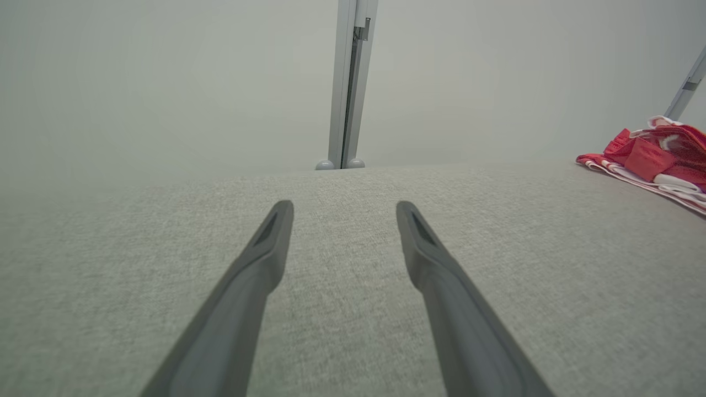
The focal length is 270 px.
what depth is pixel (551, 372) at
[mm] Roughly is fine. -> 107 mm
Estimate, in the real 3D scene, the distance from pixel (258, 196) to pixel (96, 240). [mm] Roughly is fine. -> 105 mm
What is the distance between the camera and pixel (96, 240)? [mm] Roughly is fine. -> 164 mm
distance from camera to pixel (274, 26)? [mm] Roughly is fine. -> 411 mm
